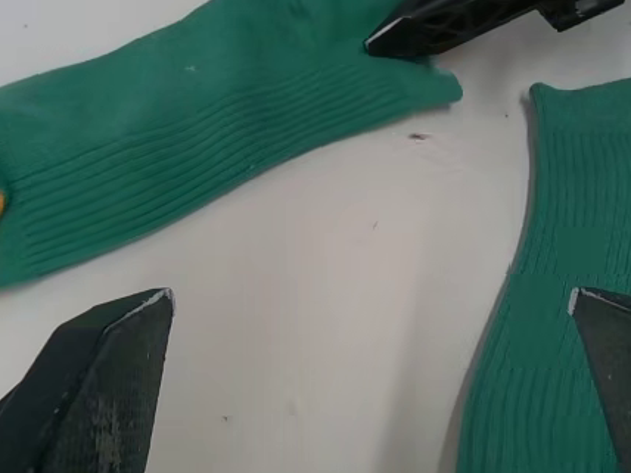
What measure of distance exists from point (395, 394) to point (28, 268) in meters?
0.114

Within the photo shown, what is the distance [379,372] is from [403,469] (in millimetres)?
29

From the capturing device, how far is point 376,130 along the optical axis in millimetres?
231

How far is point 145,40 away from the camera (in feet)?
0.704

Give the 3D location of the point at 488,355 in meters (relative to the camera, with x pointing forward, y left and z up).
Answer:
(0.172, -0.052, -0.036)

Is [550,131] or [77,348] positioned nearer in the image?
[77,348]

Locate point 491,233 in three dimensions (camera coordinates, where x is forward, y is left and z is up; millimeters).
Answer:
(209, -64, 1)

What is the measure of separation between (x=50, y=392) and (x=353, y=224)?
0.482ft

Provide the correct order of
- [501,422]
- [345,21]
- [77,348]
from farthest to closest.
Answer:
[345,21]
[501,422]
[77,348]

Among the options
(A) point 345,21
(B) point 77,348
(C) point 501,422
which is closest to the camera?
(B) point 77,348

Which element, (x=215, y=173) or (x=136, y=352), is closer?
(x=136, y=352)

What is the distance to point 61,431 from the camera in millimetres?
61

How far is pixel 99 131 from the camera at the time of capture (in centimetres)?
18.5

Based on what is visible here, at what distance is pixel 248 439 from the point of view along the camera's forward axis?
0.156m

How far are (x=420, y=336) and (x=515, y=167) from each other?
87 mm

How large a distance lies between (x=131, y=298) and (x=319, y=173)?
0.415 feet

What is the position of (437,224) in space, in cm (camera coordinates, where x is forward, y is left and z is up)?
(20.8, -4.4, 0.4)

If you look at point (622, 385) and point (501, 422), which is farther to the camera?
point (501, 422)

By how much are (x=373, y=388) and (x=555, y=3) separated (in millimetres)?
155

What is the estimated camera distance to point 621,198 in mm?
214

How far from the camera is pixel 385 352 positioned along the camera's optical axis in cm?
17.8

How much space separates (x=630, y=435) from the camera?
82 millimetres

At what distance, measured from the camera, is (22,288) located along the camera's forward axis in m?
0.175
